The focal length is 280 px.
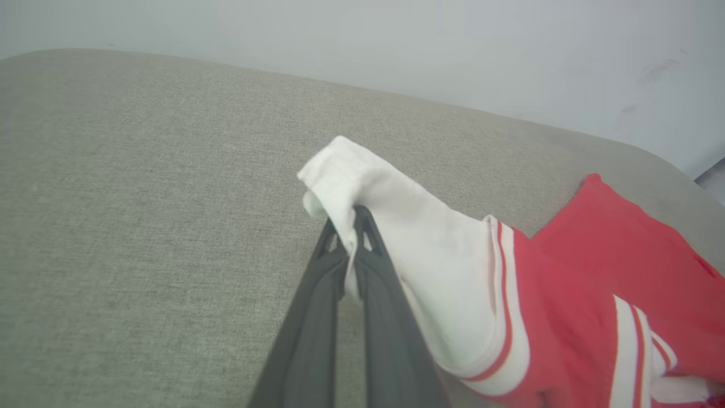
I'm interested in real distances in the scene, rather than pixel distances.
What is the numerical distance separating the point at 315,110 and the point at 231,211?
6.51 inches

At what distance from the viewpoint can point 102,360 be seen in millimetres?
121

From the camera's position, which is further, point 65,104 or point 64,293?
point 65,104

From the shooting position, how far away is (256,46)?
1.636 feet

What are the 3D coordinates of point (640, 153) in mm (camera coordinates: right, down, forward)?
(466, -68, 446)

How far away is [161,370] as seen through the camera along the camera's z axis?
0.125 metres

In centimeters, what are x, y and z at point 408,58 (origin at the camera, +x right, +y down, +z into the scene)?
(8.8, -26.3, 53.4)

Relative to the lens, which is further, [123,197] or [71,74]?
[71,74]

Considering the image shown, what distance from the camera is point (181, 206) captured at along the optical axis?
7.25 inches

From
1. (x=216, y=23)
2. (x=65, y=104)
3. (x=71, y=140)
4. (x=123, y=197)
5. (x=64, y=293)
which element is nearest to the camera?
(x=64, y=293)

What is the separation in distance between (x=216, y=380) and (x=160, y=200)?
0.122m

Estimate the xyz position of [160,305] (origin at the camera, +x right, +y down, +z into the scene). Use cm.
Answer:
(-10.6, 5.8, 14.2)

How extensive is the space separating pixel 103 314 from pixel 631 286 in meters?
0.366

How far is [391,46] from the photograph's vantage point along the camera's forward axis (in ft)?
1.691

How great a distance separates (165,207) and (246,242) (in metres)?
0.060

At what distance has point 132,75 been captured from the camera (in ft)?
0.970

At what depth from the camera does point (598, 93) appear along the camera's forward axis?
2.000ft

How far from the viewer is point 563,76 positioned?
22.76 inches

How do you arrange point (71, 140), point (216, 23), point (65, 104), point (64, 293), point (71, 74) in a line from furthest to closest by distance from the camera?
point (216, 23) → point (71, 74) → point (65, 104) → point (71, 140) → point (64, 293)

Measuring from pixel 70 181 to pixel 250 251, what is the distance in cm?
13.5

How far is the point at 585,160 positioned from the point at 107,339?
50.2 cm

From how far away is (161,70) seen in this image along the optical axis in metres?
0.317

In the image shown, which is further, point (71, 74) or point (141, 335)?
point (71, 74)
